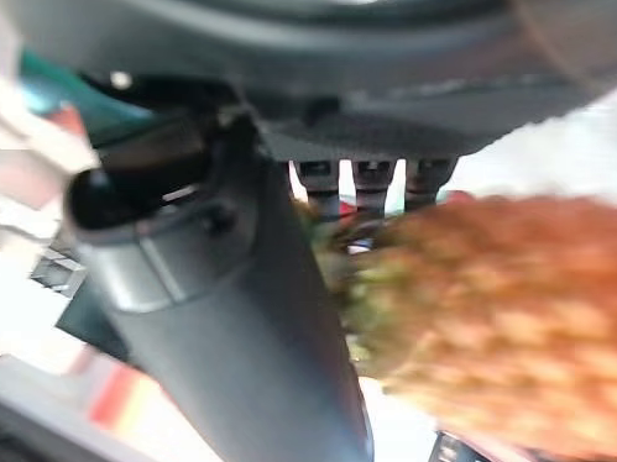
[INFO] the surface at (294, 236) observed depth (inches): 3
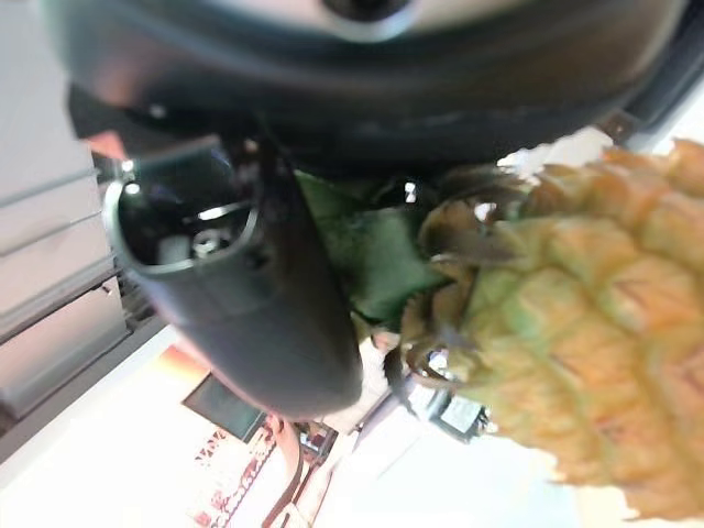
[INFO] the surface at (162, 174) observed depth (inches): 2
